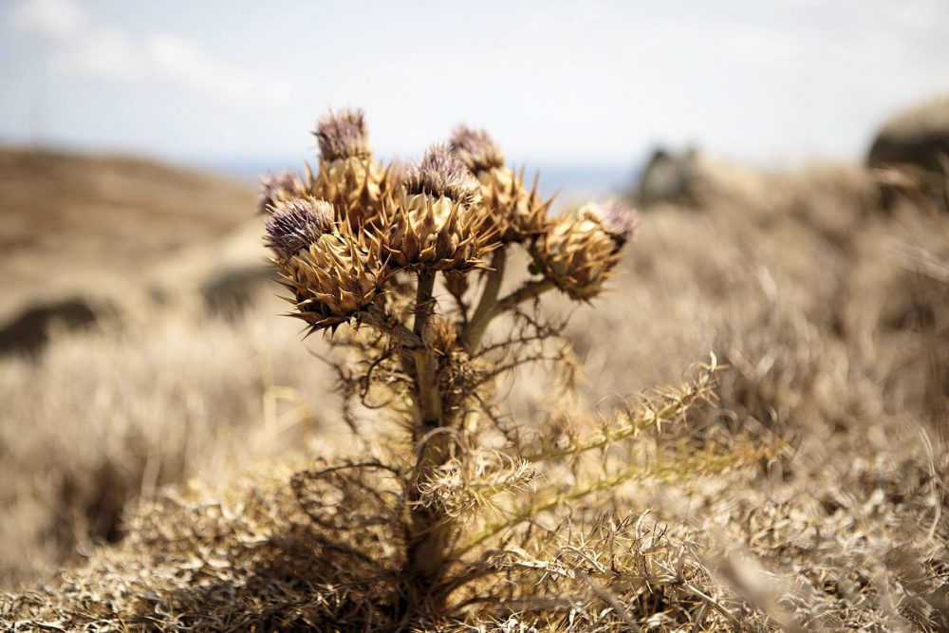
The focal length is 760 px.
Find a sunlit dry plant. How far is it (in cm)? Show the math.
Position in the image: (455, 362)
Edges: (357, 111), (524, 597)
Span in the image = sqrt((524 - 357)^2 + (597 - 111)^2) = 514 px
Physical span ≈ 33.3 cm
Depth = focal length * physical span / span in the image = 760 * 33.3 / 514 = 49.2 cm
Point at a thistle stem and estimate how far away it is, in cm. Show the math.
Position in the image: (429, 450)
Edges: (426, 270), (426, 589)
Span in the image = 589 - 270 = 319 px
Physical span ≈ 20.8 cm
Depth = focal length * physical span / span in the image = 760 * 20.8 / 319 = 49.6 cm
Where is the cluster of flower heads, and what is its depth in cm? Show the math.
Position in the image: (419, 221)
Edges: (269, 218), (633, 227)
Span in the image = sqrt((633 - 269)^2 + (227 - 218)^2) = 364 px
Physical span ≈ 21.5 cm
Depth = focal length * physical span / span in the image = 760 * 21.5 / 364 = 44.9 cm
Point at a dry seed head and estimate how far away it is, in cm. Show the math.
Position in the image: (436, 216)
Edges: (431, 268), (442, 146)
Span in the image = sqrt((442 - 431)^2 + (268 - 146)^2) = 122 px
Physical span ≈ 6.9 cm
Depth = focal length * physical span / span in the image = 760 * 6.9 / 122 = 43.0 cm
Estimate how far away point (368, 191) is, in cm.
47.6
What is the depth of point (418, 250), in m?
0.422
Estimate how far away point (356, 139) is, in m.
0.490
